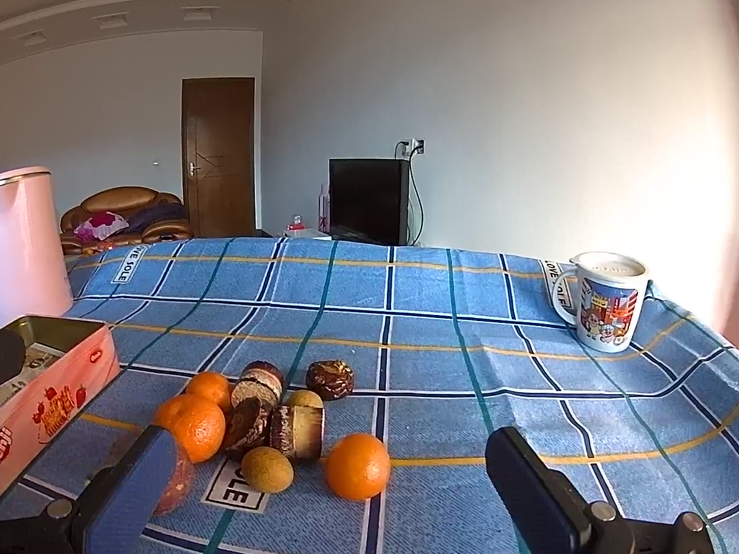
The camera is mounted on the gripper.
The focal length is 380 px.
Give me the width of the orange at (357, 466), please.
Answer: Roughly 3.5 cm.
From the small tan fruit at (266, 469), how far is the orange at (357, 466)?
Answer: roughly 5.0 cm
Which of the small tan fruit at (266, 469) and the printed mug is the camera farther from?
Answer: I'd go with the printed mug.
